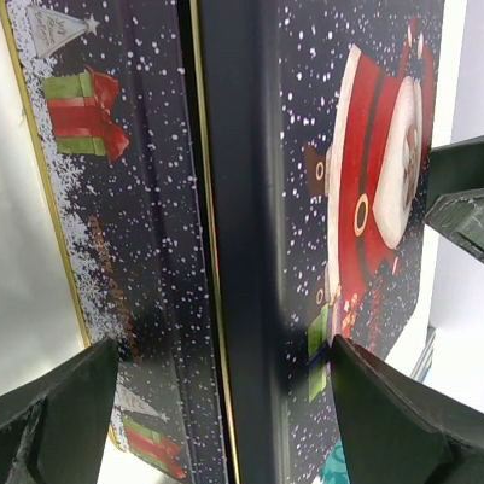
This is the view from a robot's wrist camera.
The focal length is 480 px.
Distance of the lid at (340, 181) from the lens?
~131 millimetres
Sideways distance, fingertips to the lid at (340, 181)?
33 millimetres right
